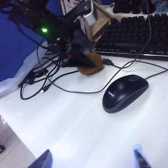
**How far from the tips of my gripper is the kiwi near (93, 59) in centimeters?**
36.0 centimeters

